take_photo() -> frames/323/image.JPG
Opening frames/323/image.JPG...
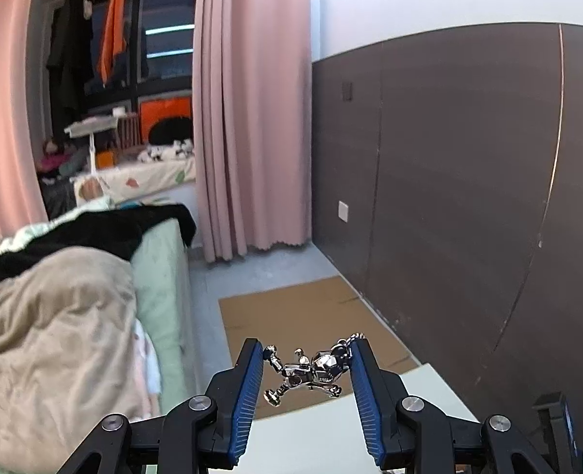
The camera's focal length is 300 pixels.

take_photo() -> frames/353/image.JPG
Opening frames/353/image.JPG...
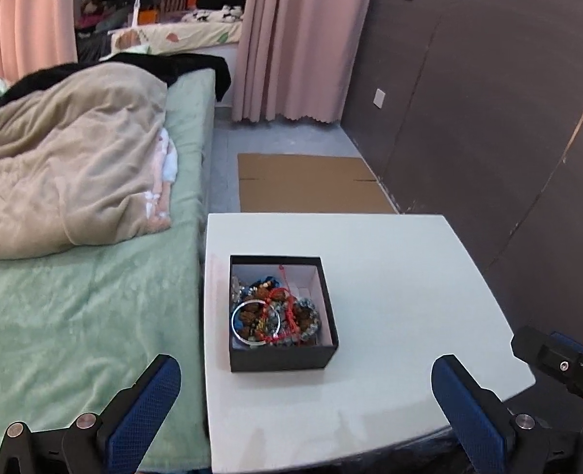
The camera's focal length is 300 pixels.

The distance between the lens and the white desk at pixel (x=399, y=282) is 41.0 centimeters.
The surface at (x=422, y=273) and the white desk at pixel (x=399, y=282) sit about 5.0 centimeters from each other.
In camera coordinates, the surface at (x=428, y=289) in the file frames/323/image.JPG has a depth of 96.9 centimeters.
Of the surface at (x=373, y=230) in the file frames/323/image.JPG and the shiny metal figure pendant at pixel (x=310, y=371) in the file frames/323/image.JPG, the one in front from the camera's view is the shiny metal figure pendant at pixel (x=310, y=371) in the file frames/323/image.JPG.
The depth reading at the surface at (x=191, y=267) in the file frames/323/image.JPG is 177.9 centimeters.
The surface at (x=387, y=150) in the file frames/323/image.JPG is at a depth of 110.7 centimeters.
